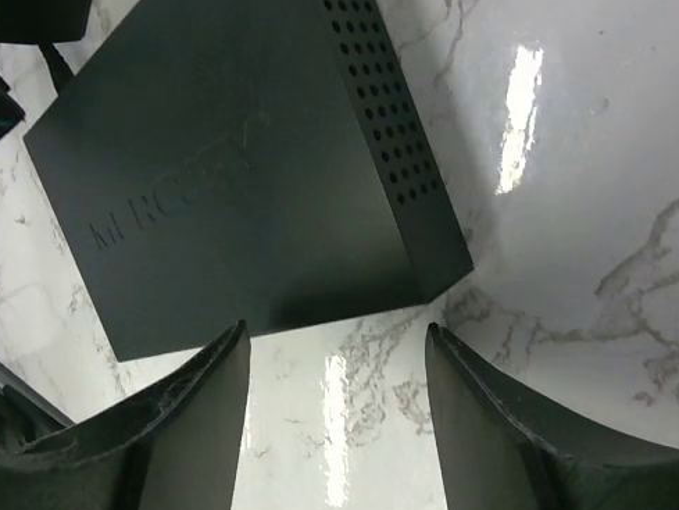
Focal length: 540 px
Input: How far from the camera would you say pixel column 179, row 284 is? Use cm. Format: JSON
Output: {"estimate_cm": 17.8}
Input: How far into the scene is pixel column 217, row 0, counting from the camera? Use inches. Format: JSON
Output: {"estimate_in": 5.2}
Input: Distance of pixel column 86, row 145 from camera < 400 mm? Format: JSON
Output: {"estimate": true}
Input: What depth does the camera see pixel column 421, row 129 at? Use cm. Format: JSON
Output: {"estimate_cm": 13.4}
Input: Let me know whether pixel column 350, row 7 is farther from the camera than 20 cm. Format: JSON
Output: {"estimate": false}
